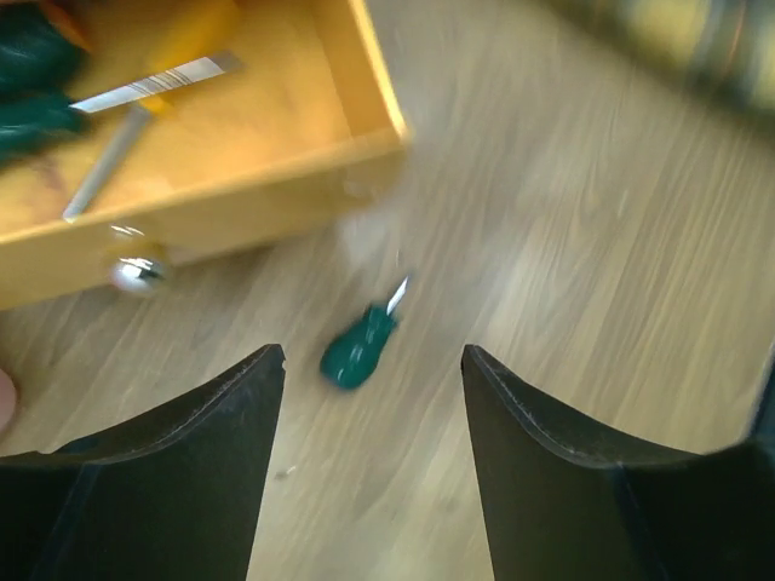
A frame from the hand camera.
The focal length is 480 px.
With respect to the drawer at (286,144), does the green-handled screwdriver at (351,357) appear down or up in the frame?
down

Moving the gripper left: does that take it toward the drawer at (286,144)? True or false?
true

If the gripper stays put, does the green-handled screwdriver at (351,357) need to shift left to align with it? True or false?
false

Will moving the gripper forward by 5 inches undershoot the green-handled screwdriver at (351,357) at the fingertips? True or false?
false

